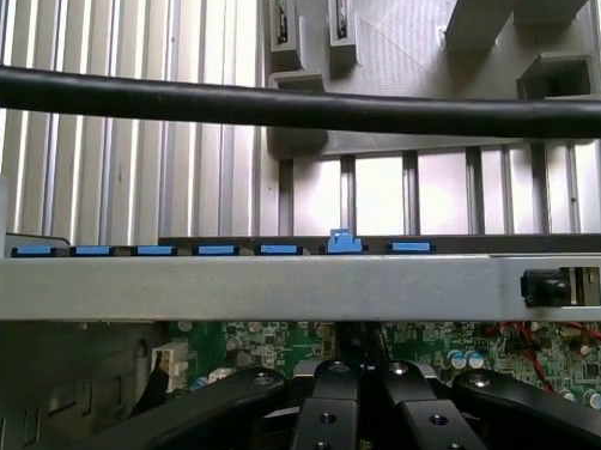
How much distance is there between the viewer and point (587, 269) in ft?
0.383

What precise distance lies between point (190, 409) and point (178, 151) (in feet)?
0.789

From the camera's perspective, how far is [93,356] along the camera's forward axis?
220mm

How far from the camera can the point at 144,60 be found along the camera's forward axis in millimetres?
319

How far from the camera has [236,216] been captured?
0.303 m

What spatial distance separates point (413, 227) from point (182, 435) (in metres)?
0.225

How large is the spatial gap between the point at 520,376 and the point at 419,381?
177 mm

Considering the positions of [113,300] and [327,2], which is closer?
[113,300]

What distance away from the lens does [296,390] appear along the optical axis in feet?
0.377

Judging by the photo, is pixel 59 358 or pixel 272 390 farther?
pixel 59 358

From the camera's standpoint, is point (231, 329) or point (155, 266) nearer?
point (155, 266)

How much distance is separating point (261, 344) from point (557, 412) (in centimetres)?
20.0

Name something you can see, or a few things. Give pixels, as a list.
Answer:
- black cable (322, 108)

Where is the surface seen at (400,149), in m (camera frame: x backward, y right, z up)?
(-0.293, 0.063, 0.048)

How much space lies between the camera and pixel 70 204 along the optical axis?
1.038 ft

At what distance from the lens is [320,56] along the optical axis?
0.983ft

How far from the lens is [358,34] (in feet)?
0.979

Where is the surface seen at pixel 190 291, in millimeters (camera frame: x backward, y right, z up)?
(-126, -29, -17)
